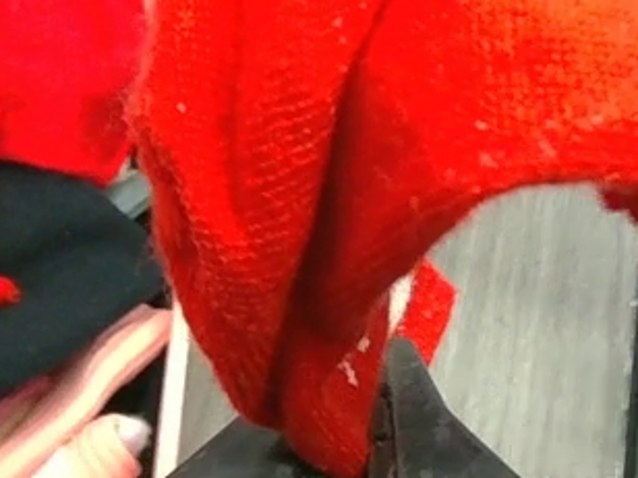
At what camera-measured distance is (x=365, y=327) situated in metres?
0.080

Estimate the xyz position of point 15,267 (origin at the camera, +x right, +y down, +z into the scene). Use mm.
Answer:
(-99, 10, 300)

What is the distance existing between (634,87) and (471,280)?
14.89 inches

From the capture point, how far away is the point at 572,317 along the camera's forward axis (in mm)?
420

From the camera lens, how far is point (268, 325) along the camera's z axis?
74 mm

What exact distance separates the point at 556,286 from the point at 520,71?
0.390m

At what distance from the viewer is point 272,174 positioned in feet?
0.217

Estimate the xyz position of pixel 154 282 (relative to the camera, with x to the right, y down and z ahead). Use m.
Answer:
(-0.055, 0.015, 0.306)

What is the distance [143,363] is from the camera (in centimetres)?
30.5

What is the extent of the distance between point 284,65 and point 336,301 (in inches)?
0.81

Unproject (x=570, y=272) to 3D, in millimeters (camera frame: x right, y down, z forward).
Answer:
(126, 16, 440)

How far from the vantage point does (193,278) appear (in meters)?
0.076

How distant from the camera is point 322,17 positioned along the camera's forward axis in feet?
0.205

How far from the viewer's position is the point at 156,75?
6.7cm

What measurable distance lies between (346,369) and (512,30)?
3.7cm

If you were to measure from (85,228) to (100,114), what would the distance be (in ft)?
0.137

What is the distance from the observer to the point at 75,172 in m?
0.308

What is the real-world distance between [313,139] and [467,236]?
0.392m
